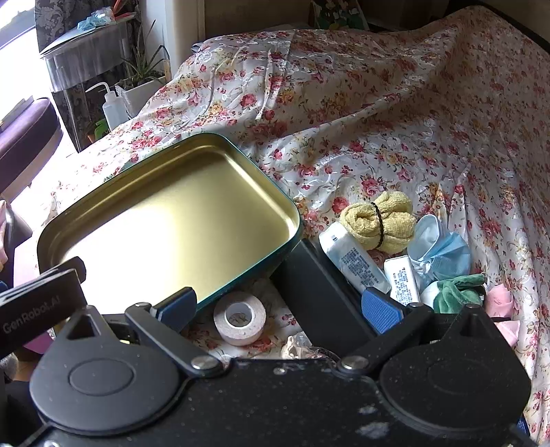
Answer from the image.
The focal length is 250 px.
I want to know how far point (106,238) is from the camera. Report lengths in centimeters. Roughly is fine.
Roughly 27 cm.
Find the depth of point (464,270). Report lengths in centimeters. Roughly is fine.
Roughly 24 cm.
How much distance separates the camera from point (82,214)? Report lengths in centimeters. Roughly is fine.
Roughly 27 cm.
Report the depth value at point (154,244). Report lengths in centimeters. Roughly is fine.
Roughly 27 cm.
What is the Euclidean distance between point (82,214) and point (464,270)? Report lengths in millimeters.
Roughly 487 mm.
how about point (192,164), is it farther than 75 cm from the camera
No.
